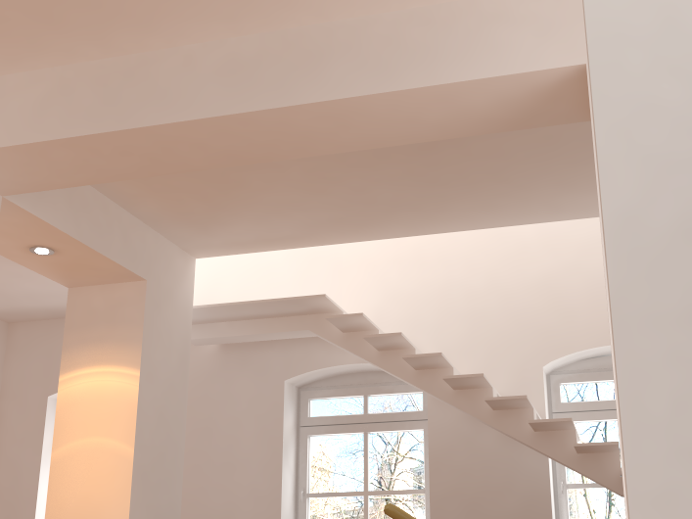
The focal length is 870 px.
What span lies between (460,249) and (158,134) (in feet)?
13.1

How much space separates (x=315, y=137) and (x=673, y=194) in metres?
3.48

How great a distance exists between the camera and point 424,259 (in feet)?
25.4

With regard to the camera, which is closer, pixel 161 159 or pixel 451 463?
pixel 161 159

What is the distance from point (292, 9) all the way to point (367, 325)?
11.0ft

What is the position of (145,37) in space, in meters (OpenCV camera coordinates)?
(-0.92, -1.02, 4.14)

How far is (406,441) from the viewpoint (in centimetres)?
939

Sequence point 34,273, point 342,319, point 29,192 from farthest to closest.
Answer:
point 34,273 > point 342,319 > point 29,192

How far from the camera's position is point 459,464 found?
7.06 m

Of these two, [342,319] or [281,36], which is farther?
[342,319]

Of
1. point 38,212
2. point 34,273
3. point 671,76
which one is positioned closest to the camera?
point 671,76

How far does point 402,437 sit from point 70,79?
20.1 ft

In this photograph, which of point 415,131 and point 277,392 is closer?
point 415,131

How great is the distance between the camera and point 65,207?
5.43 m

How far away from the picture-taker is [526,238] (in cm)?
752

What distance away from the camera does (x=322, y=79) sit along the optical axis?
153 inches

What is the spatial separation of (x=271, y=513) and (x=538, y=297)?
2945 mm

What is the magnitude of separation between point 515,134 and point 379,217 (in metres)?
1.47

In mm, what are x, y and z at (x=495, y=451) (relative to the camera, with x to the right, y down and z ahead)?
(1228, 1579, 7005)

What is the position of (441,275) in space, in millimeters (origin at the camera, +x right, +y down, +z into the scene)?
(850, 143, 7643)

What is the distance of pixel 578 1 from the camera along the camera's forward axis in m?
3.64

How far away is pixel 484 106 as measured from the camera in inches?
153

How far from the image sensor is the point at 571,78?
144 inches
